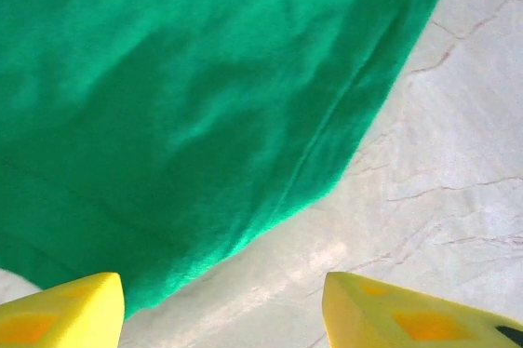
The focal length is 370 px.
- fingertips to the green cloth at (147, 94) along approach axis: 5.0 cm.
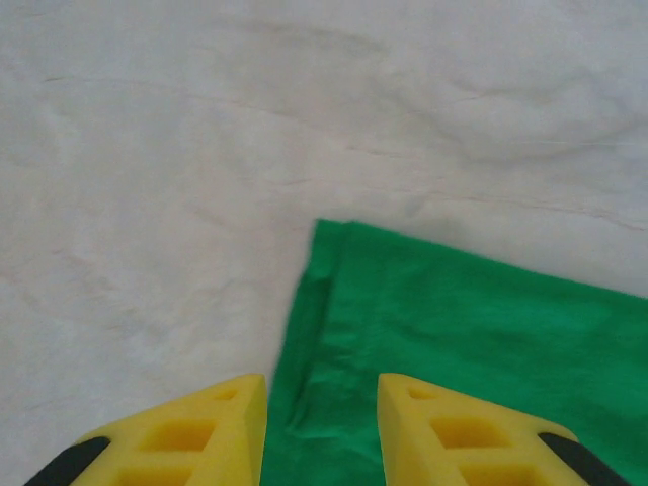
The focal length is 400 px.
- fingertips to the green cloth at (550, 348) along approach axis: 3.6 cm.
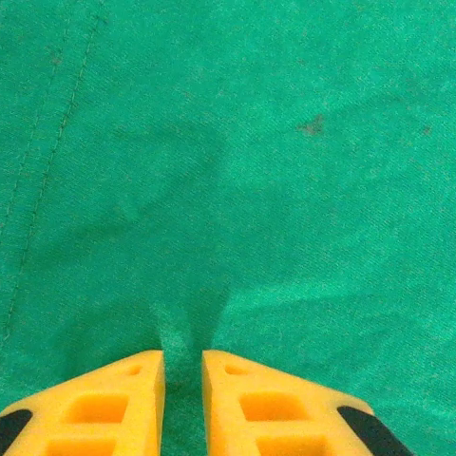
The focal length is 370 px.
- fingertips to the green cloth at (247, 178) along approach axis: 2.4 cm.
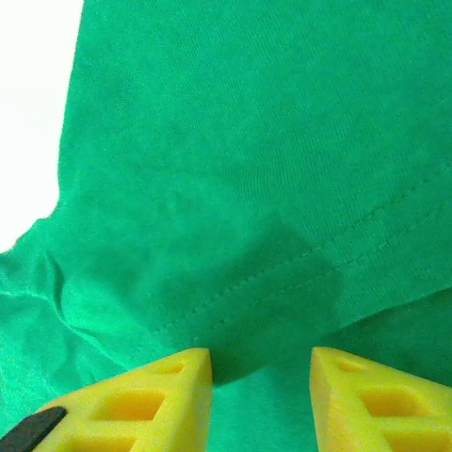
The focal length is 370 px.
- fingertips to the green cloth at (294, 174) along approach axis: 2.1 cm.
